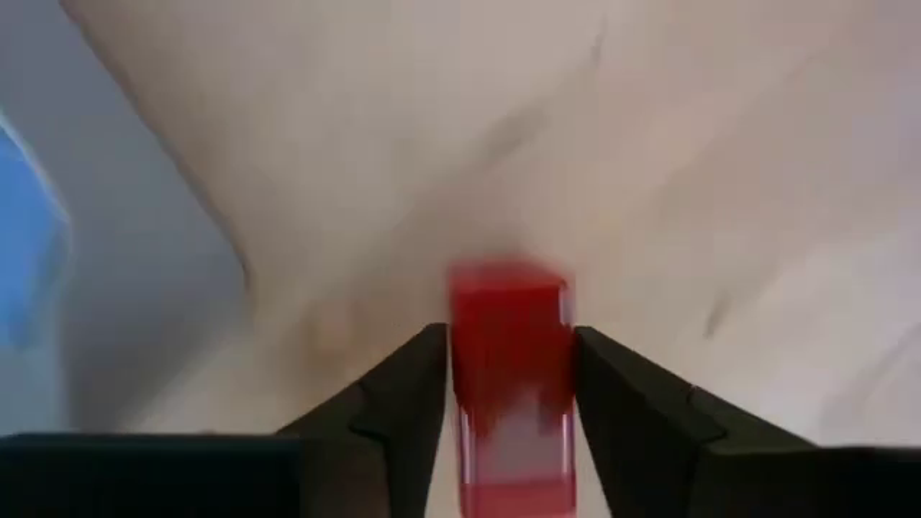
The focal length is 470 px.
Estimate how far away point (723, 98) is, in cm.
13.9
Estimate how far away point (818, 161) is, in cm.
14.4
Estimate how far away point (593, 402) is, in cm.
9.0
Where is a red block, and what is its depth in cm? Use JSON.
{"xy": [510, 366], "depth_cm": 9.8}
